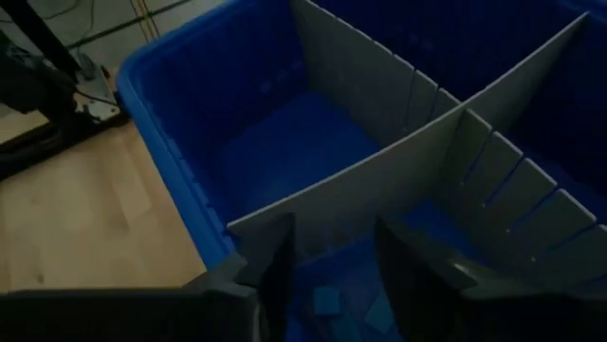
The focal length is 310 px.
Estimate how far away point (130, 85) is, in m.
0.348
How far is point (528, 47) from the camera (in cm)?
35.4
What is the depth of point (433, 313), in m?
0.068
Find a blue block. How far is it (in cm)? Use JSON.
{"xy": [325, 294], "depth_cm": 37.4}
